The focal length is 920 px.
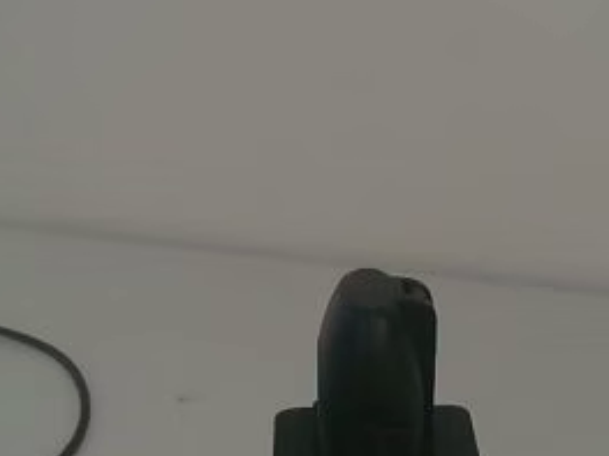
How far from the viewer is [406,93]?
1.759 feet

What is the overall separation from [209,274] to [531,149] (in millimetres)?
205

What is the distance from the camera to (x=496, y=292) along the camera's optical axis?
521 millimetres

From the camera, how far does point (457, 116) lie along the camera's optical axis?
0.537 meters

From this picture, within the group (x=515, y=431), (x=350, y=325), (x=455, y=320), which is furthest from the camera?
(x=455, y=320)

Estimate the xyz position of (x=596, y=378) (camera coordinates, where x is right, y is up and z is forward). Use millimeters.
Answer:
(147, -76, 452)

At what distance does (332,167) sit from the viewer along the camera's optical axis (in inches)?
22.43

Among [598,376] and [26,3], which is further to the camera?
[26,3]

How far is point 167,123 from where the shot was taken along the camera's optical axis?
57.9 centimetres

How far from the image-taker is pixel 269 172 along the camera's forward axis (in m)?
0.580

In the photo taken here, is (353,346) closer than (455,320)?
Yes

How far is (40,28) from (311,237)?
212 millimetres

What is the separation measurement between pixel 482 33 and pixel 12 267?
1.024 feet

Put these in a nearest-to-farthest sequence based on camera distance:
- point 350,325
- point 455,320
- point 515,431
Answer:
point 350,325, point 515,431, point 455,320

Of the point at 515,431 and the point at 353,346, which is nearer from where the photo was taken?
the point at 353,346

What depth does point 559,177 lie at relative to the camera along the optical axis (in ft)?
1.774

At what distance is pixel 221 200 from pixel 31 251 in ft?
0.406

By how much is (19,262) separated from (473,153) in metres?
0.285

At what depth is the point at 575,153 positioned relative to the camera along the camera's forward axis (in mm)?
531

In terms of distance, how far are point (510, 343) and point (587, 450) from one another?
0.081m

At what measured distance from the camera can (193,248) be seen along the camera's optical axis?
0.577 m

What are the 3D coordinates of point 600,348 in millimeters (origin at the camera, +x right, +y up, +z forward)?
(155, -63, 471)

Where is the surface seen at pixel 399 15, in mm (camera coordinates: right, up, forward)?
(54, 120, 515)
